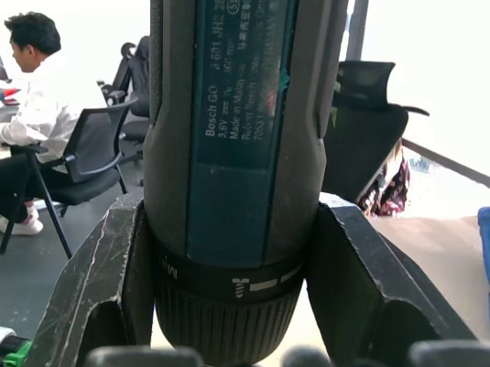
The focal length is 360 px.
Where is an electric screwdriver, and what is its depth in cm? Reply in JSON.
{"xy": [249, 12], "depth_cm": 5.7}
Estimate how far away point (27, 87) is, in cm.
148.5
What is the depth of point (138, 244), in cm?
6.8
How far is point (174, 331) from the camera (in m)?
0.09
